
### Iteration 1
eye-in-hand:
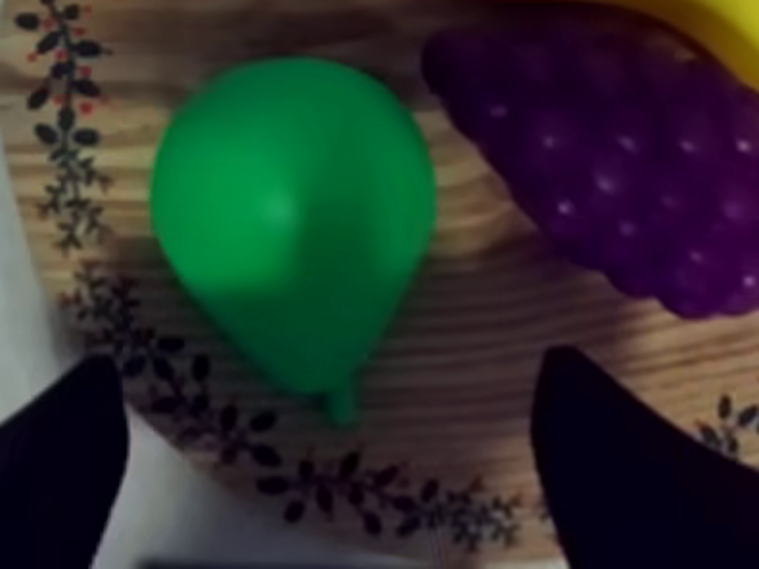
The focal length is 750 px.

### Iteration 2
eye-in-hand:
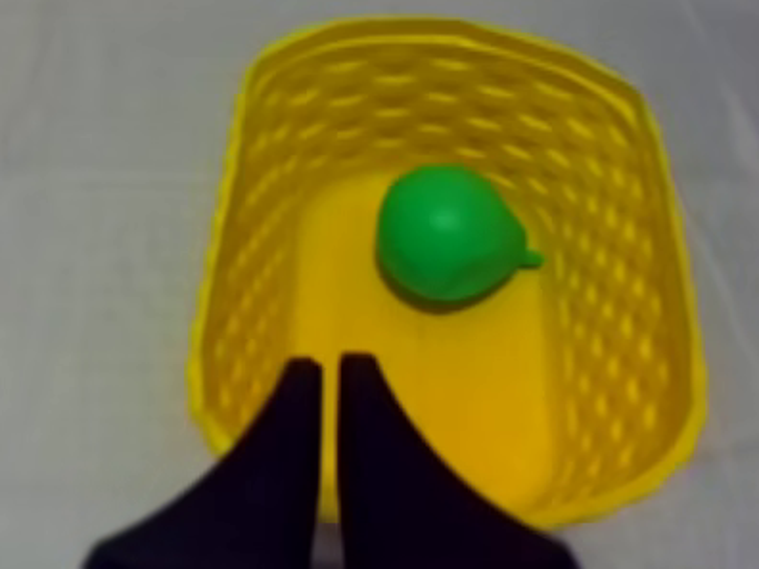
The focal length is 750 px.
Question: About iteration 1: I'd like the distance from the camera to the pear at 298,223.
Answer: 14.4 cm

